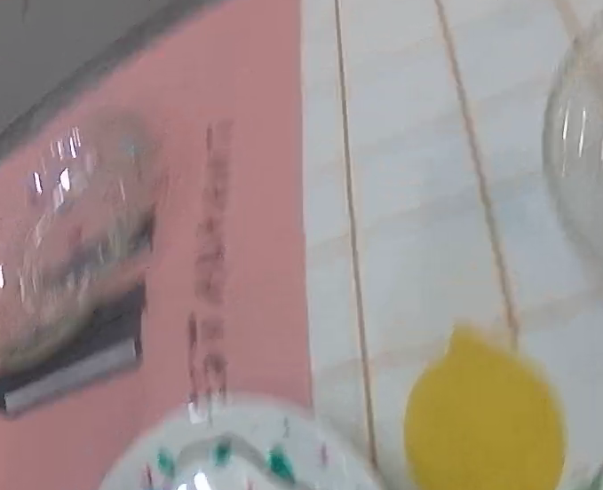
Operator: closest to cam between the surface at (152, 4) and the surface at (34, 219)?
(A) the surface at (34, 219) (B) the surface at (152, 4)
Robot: (A)
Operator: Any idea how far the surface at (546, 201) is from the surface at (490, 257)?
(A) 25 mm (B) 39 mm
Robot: (A)
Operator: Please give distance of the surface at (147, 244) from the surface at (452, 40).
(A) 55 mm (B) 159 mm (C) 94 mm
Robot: (B)
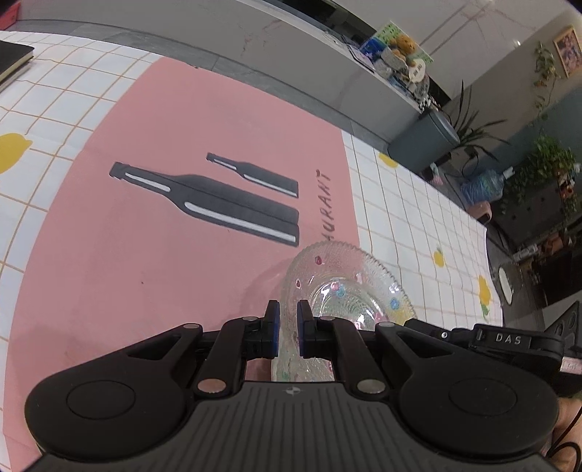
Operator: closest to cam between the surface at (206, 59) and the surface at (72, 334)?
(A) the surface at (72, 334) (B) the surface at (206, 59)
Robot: (A)
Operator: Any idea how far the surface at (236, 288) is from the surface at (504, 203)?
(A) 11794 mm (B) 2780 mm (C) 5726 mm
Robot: (B)
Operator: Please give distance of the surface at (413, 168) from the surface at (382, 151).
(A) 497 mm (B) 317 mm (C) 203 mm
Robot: (C)
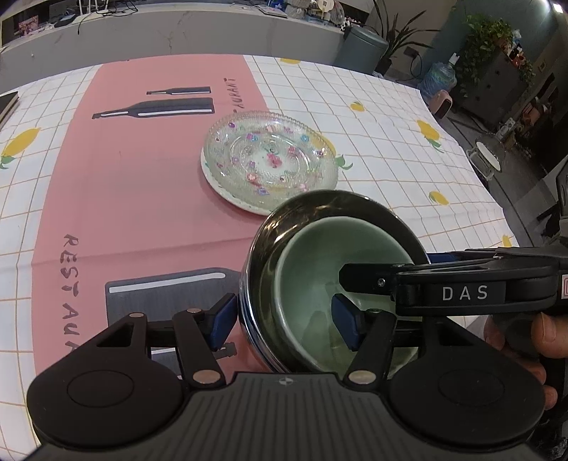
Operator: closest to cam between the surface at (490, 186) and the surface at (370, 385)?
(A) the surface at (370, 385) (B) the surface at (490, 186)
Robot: (A)
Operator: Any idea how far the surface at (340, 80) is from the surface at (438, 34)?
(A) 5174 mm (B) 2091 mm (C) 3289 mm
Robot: (B)
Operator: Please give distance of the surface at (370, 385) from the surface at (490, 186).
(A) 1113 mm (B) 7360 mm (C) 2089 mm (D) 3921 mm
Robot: (C)
